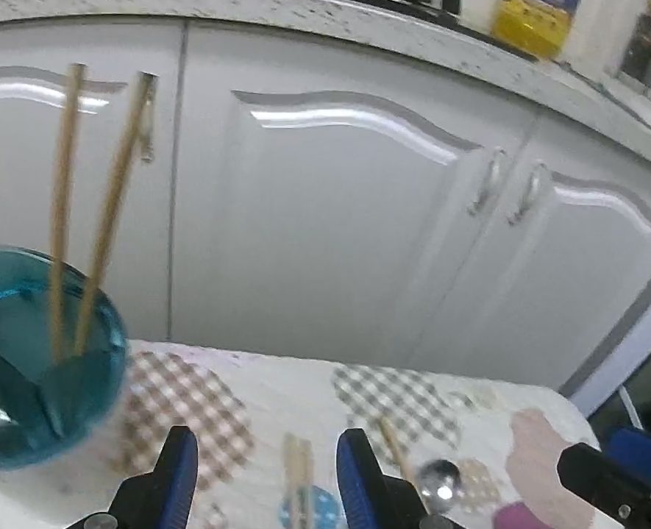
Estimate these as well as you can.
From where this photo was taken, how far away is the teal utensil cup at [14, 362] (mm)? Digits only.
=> 202
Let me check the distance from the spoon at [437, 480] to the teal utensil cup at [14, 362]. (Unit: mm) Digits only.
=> 291
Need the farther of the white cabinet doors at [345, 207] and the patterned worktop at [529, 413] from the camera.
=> white cabinet doors
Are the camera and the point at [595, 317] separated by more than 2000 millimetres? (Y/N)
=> N
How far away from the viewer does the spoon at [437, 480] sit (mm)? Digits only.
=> 296
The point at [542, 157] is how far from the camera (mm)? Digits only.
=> 580
